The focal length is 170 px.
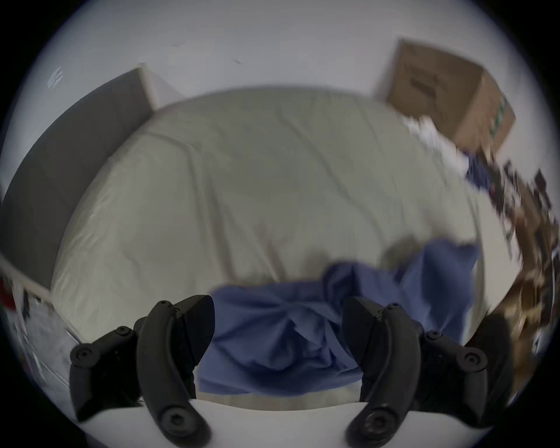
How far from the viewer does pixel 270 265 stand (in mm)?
191

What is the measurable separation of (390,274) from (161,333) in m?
0.227

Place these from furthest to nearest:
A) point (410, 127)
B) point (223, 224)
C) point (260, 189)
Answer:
1. point (410, 127)
2. point (260, 189)
3. point (223, 224)

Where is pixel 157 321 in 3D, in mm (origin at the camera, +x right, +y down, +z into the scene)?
(-55, 44, 52)

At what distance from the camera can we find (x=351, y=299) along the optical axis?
0.312 feet

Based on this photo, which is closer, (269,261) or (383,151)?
(269,261)

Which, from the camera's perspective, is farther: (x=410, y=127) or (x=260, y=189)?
(x=410, y=127)

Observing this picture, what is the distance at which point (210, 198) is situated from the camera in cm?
24.8

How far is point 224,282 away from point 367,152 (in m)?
0.360

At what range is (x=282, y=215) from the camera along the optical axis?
0.227 metres

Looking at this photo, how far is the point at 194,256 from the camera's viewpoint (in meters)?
0.199

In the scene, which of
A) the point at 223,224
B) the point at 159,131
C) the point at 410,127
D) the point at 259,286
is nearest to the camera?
the point at 259,286

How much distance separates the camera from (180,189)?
0.266 meters

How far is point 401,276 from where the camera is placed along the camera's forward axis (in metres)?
0.171

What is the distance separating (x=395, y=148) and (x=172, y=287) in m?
0.526

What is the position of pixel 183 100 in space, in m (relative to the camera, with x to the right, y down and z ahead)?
(-0.549, -0.709, 0.661)

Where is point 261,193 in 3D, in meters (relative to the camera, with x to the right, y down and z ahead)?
(-0.029, -0.047, 0.248)

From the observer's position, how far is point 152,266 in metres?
0.192

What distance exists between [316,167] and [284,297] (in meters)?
0.216

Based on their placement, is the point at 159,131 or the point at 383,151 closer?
the point at 383,151

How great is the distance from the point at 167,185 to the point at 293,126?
0.314 meters

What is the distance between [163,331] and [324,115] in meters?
0.530

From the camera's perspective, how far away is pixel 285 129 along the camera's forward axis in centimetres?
35.1
